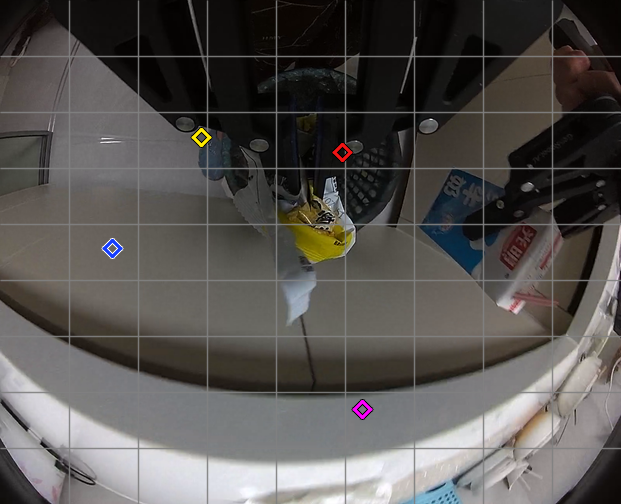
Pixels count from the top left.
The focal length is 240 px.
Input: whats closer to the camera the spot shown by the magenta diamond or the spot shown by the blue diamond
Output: The spot shown by the magenta diamond
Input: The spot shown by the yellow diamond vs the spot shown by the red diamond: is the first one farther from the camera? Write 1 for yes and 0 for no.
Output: 1
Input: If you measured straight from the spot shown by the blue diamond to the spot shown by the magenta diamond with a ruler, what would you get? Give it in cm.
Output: 31.9 cm
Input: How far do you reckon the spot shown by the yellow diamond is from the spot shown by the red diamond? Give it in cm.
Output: 81.6 cm
